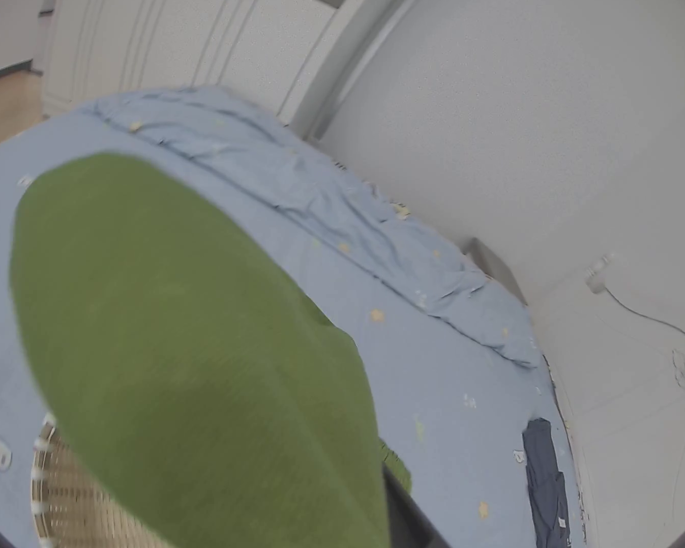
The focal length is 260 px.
depth of the spot at (495, 465) = 0.438 meters
camera-to-spot at (181, 109) distance = 0.599 meters
measured depth of the spot at (556, 257) = 1.365 meters
the spot at (340, 193) distance to camera = 0.688 meters
the spot at (408, 114) camera range = 1.308 meters
